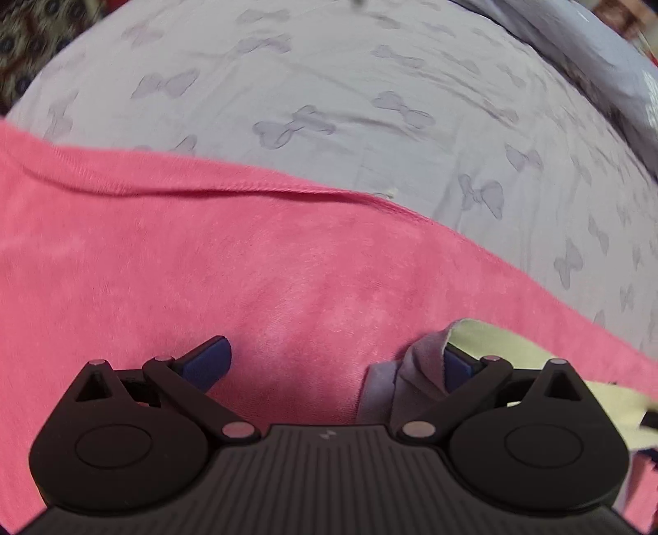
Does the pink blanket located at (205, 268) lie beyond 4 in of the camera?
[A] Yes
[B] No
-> A
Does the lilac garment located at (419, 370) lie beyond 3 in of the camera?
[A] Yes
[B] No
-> A
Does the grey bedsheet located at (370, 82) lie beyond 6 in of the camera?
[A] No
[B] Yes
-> B
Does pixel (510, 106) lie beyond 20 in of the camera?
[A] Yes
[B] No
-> B
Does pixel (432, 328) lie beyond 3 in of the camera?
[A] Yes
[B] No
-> A
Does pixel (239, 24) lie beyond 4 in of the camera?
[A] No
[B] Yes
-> B
